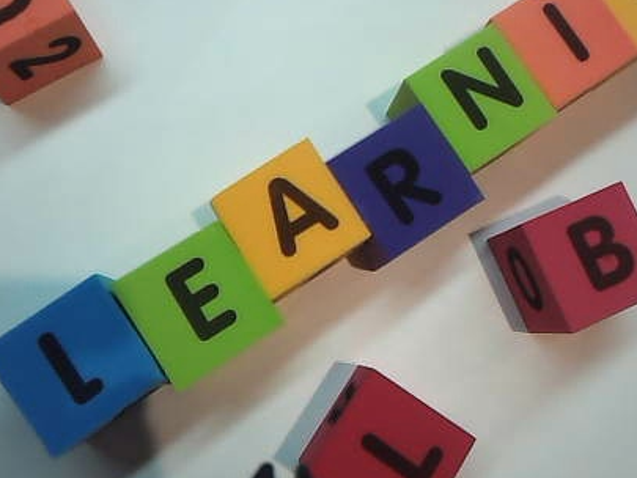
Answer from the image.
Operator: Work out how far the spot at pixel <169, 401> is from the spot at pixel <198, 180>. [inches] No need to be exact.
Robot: Close to 4 inches.
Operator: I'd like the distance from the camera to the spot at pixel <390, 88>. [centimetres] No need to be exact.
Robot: The camera is 36 centimetres from the spot at pixel <390, 88>.
